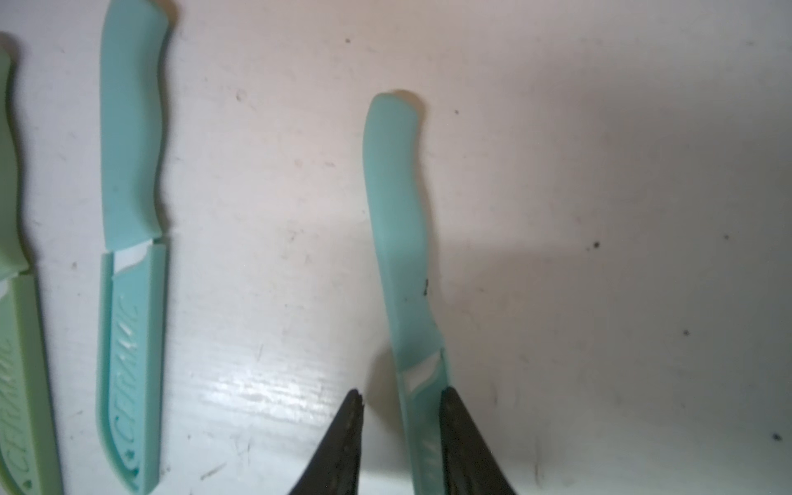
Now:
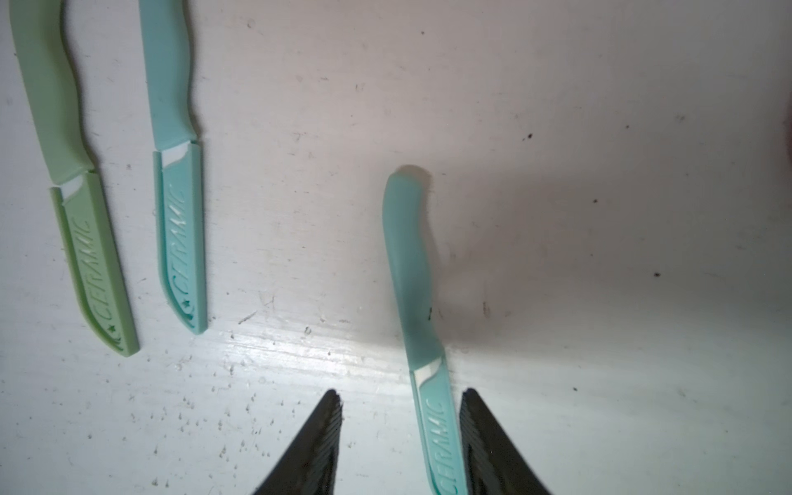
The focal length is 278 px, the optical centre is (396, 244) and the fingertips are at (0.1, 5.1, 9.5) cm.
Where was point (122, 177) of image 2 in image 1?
[65, 279]
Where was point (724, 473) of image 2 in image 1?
out of view
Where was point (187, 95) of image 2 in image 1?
[155, 179]
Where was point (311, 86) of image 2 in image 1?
[312, 173]
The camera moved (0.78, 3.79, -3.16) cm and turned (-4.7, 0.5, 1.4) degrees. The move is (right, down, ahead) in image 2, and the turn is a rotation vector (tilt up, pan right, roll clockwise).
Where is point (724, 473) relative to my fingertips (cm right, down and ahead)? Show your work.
In image 1: out of view, so can't triangulate
Depth ~ 14.3 cm
Right of the camera ~ 16.9 cm
Down from the camera ~ 11.0 cm
From the fingertips = (right, down, depth) - fingertips = (16.9, 11.0, 14.3) - (0.1, 5.1, 9.5) = (16.8, 5.9, 4.8) cm
Would the fingertips close on that exact spot? no
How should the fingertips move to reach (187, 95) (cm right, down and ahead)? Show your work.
In image 1: (155, 179)
Lens distortion: small, but non-square pixels can throw off triangulation
Depth ~ 13.3 cm
Right of the camera ~ -10.0 cm
Down from the camera ~ -6.7 cm
From the fingertips = (right, down, depth) - fingertips = (-10.0, -6.7, 13.3) - (0.1, 5.1, 9.5) = (-10.1, -11.8, 3.8) cm
Would the fingertips close on that exact spot? no
